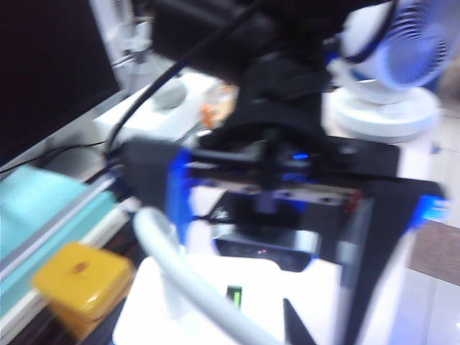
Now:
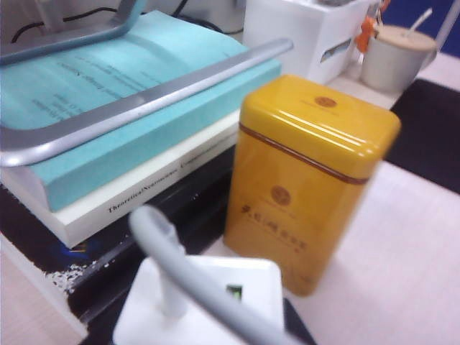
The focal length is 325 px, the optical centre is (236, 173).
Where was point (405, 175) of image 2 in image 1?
hidden
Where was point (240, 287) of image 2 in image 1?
moved
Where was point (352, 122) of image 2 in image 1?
[88, 284]
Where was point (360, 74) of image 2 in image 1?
hidden
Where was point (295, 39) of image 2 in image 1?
hidden
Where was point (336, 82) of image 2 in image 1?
hidden
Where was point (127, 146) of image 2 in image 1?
out of view
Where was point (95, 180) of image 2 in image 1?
out of view
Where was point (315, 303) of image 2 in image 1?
out of view
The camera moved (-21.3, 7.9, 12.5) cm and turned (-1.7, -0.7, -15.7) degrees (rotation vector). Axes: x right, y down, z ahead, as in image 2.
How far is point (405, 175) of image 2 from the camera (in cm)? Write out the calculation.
Same point in image 1: hidden, so can't triangulate
Depth by eye ≈ 37.1 cm
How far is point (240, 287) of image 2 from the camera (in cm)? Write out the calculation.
Same point in image 1: it moved, so can't triangulate
Depth by eye ≈ 9.4 cm
